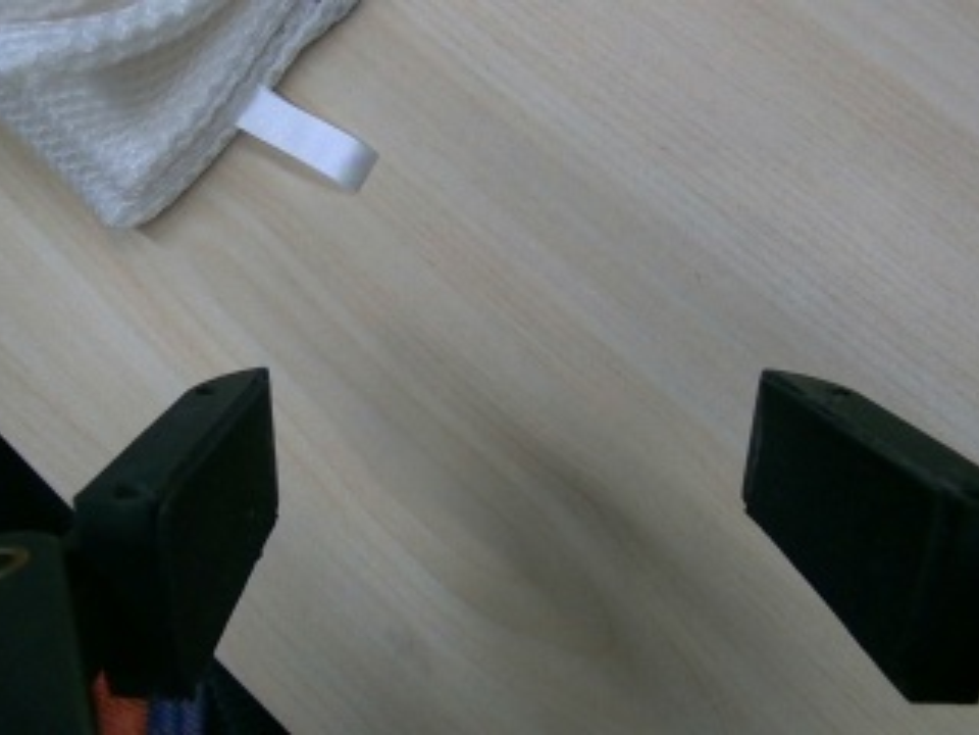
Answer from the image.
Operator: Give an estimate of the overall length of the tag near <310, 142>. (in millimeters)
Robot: About 32 millimeters
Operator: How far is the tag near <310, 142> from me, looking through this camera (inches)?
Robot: About 6.0 inches
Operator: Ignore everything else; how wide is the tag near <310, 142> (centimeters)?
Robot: About 1.1 centimeters
